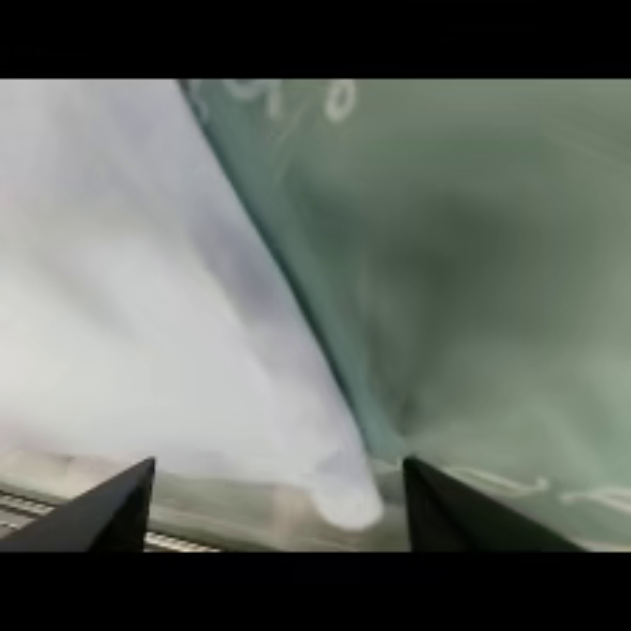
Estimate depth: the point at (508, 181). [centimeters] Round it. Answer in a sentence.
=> The point at (508, 181) sits about 12 cm away.
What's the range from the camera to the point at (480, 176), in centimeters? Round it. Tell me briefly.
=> 12 cm.
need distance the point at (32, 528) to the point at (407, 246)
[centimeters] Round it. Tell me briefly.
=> Somewhere around 10 cm.
